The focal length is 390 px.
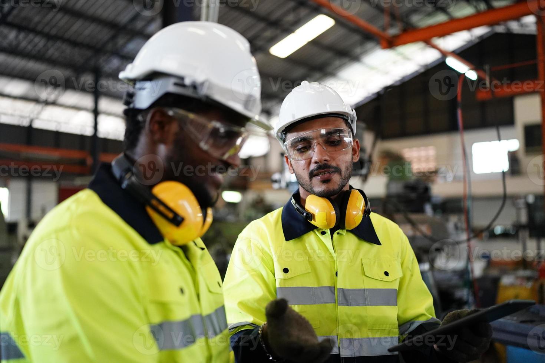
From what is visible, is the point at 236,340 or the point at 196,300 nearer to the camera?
the point at 196,300

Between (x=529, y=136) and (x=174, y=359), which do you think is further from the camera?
(x=529, y=136)

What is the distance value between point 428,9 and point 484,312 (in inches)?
671

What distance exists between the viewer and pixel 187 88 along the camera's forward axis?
1.23m

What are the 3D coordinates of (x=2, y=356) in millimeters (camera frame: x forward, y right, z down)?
(1029, -706, 457)

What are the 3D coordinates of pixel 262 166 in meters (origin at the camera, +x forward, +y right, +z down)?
(18.86, -0.49, -0.72)

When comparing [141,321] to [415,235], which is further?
[415,235]

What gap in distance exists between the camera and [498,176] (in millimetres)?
17828

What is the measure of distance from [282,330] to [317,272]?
2.33 ft

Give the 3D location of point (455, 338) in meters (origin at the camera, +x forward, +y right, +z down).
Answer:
(1.77, 0.83, 0.71)

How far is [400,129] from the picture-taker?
72.0ft

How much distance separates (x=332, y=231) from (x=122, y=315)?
1.34 m

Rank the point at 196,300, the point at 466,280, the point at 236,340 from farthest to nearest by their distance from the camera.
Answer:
1. the point at 466,280
2. the point at 236,340
3. the point at 196,300

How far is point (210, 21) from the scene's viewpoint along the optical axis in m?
3.01

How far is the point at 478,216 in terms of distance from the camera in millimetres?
18891

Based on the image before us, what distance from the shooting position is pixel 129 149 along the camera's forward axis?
126cm

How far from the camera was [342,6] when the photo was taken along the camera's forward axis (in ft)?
39.9

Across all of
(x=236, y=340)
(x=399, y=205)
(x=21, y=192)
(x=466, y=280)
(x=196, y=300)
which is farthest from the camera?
(x=21, y=192)

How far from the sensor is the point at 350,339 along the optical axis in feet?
6.24

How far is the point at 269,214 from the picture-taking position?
227 cm

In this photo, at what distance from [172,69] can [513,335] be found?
113 inches

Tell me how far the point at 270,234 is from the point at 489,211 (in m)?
19.4

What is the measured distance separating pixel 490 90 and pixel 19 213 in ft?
56.0
